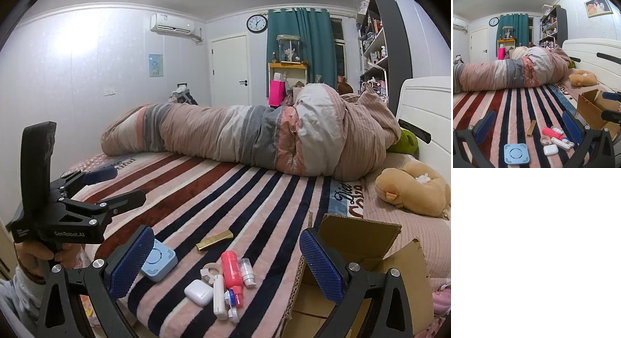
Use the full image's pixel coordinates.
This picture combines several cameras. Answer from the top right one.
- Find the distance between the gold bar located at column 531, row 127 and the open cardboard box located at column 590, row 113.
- 243 mm
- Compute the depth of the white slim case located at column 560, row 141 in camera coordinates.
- 223 mm
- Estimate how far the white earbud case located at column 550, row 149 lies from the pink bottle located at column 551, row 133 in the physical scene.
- 73 mm
